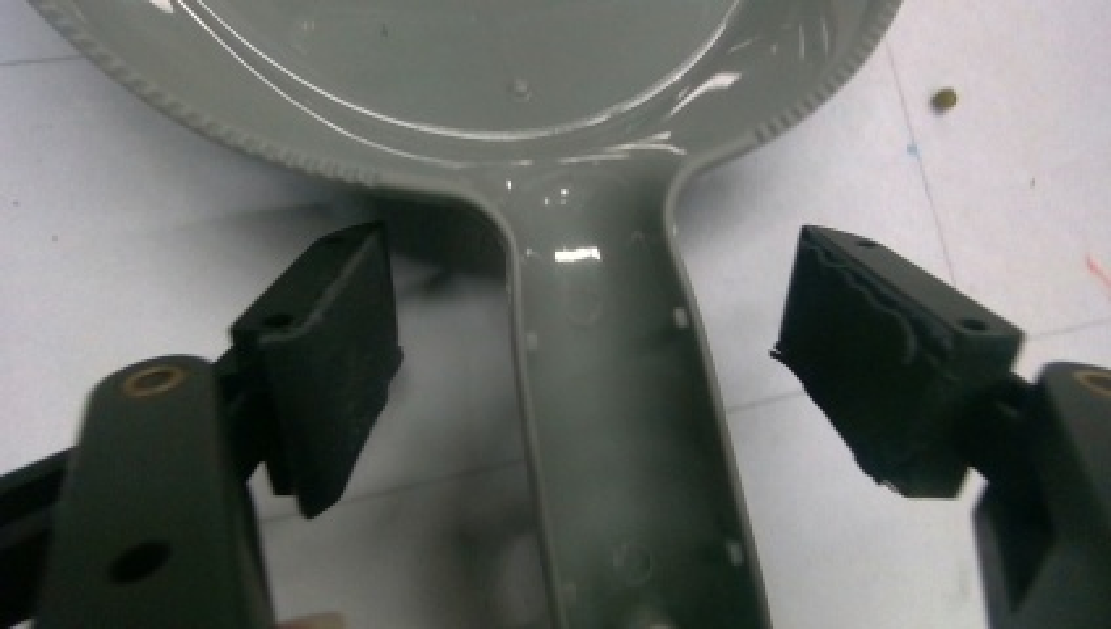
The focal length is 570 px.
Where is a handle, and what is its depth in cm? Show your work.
Location: (651, 556)
Edge pixels: (527, 423), (715, 387)
Apparent size = √((715 - 527)² + (423 - 387)²) = 191 px
Actual size ≈ 3.0 cm
Distance from the camera = focal length · actual size / apparent size = 570 · 3.0 / 191 = 9.0 cm
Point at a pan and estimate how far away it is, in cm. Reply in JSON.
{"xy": [546, 111], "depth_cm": 11.5}
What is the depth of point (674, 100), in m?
0.116
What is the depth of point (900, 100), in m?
0.136
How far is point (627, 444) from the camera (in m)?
0.088
